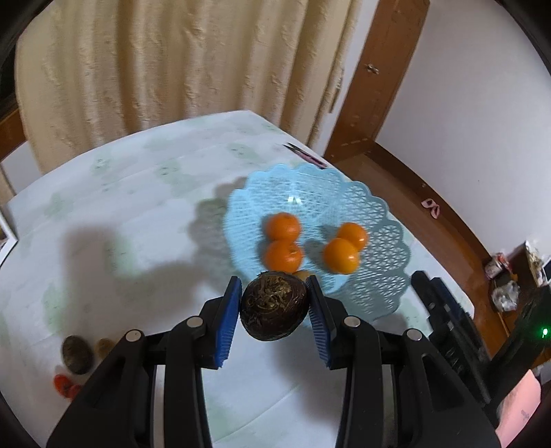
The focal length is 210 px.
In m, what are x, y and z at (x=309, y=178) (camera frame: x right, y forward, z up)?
(0.050, 0.286, 0.068)

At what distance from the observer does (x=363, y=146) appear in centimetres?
204.5

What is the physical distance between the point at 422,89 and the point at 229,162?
2.318 metres

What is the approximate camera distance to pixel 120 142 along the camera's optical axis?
1.001 feet

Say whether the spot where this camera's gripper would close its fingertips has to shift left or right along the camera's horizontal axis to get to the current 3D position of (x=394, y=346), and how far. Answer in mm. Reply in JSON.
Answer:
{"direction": "right", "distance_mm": 47}

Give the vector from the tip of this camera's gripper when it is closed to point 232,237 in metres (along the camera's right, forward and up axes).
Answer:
(-0.037, 0.060, 0.025)

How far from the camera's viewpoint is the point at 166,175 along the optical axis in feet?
0.964

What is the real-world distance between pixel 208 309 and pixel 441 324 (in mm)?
158

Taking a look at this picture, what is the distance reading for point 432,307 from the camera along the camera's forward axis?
126mm

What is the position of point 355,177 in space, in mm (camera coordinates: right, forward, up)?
(767, 1837, 459)

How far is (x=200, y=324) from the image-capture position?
0.236 feet

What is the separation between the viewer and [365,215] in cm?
27.5

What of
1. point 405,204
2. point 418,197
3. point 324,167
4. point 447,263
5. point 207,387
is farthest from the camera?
point 418,197

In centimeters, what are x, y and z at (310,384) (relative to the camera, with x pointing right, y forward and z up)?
(3.6, 16.0, -15.1)

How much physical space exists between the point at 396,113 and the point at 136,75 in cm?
237.3

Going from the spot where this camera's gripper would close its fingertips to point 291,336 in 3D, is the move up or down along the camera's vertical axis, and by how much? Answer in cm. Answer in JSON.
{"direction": "down", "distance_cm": 7.4}

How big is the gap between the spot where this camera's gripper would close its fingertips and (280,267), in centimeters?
7.9

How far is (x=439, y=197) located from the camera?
177.9 cm

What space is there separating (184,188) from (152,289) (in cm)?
15.5

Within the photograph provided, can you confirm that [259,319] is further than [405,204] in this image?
No

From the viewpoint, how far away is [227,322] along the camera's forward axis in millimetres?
81

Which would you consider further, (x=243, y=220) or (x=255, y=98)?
(x=255, y=98)

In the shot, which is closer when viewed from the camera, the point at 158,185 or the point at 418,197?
the point at 158,185

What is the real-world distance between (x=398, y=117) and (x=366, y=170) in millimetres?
748

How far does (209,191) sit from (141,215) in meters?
0.104

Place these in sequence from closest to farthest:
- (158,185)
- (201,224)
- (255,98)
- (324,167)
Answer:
(201,224), (158,185), (324,167), (255,98)

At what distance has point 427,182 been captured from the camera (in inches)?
72.45
